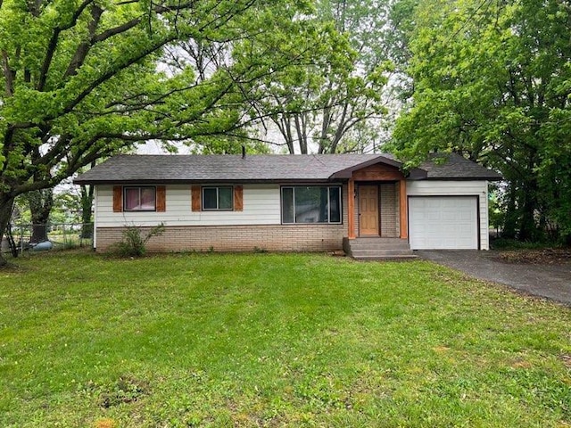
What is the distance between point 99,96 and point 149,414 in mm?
8182

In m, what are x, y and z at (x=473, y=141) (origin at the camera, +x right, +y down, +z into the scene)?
(5.96, -2.31, 10.56)

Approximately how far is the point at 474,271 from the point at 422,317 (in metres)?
4.39

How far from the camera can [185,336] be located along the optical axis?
4.13 meters

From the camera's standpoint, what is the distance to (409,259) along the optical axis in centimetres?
1038

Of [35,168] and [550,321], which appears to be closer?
[550,321]

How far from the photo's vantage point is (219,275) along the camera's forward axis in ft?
25.8

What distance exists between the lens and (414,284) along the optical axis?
22.3 feet

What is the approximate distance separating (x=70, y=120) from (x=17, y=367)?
6.29m

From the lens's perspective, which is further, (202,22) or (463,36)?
(463,36)

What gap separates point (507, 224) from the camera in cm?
1409

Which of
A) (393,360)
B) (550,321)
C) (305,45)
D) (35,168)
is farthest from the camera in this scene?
(35,168)

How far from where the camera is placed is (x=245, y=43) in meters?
7.95

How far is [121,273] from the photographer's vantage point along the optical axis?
27.3 feet

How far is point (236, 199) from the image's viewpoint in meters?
12.2

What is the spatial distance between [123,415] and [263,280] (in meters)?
4.82

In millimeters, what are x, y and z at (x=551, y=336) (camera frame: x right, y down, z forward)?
(3176, 1463, 3971)

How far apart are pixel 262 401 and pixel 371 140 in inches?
929

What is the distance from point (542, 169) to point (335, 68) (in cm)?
683

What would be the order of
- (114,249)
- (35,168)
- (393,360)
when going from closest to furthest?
(393,360) < (35,168) < (114,249)

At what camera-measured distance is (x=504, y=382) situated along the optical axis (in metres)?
2.99

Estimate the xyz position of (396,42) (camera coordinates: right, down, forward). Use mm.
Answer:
(7406, -11452, 22203)

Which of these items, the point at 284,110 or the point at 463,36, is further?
the point at 463,36
